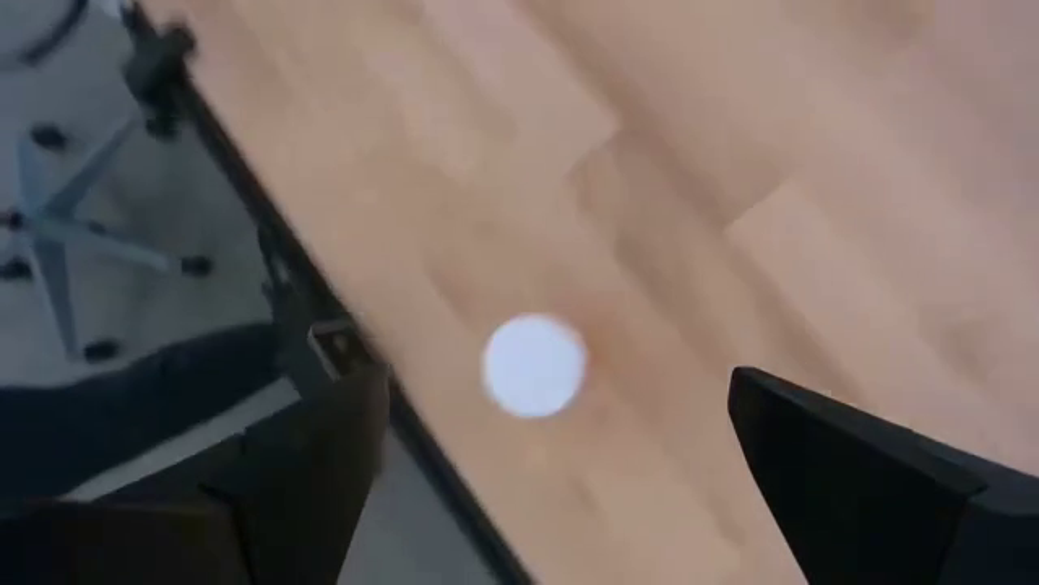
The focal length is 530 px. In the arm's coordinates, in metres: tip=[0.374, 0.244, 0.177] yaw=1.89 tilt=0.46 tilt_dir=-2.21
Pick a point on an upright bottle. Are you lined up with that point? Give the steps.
Upright bottle: pixel (533, 364)
Going straight down, the gripper lands at: (629, 336)
Offset right in the image ~ -0.037 m
Offset up in the image ~ -0.009 m
Image right, in the arm's axes = (cos(yaw), sin(yaw)) = (cos(1.89), sin(1.89)) = (-0.314, 0.949)
Image up, in the arm's axes = (-sin(yaw), cos(yaw)) = (-0.949, -0.314)
Move = offset right * image right + offset up * image up = -0.037 * (-0.314, 0.949) + (-0.009) * (-0.949, -0.314) = (0.020, -0.032) m
Target = tip + move = (0.374, 0.244) + (0.020, -0.032) = (0.394, 0.212) m
Distance to move = sqrt(0.020**2 + (-0.032)**2) = 0.038 m
Lined up (within 0.02 m)? 0.038 >= 0.02, so no
